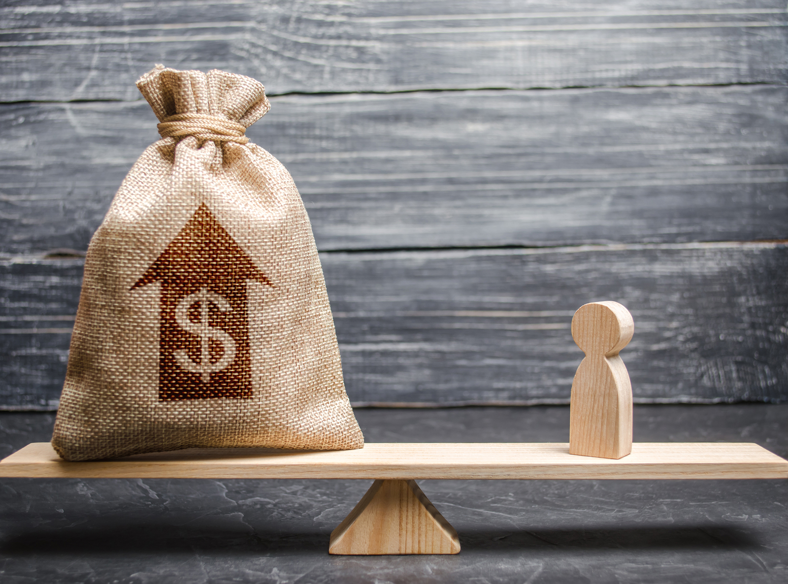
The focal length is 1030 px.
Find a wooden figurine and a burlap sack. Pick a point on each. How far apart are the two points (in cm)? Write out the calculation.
Wooden figurine: pixel (601, 383), depth ≈ 32.9 cm
Burlap sack: pixel (203, 296), depth ≈ 32.4 cm
Difference in the image plane ≈ 12.9 cm
Depth difference = 32.9 − 32.4 = 0.5 cm
Distance = √(difference in the image plane² + depth difference²) = √(12.9² + 0.5²) = 12.9 cm
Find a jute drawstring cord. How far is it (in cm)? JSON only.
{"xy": [203, 128], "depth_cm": 34.2}
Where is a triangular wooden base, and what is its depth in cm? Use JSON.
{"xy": [393, 523], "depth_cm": 32.7}
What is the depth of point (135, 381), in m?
0.319
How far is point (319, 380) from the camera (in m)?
0.341
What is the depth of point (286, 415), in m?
0.328
